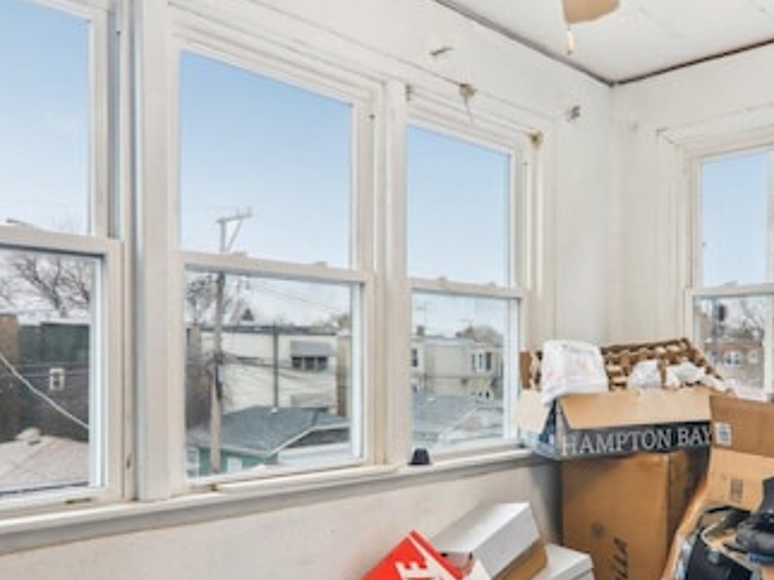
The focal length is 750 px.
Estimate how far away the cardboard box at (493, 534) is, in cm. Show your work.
Endpoints: (453, 564), (534, 510)
Real span ~ 33.5 cm
Apparent span = sqrt((534 - 453)**2 + (564 - 510)**2) = 97 px
Distance = focal length * real span / apparent span = 750 * 33.5 / 97 = 259.0 cm
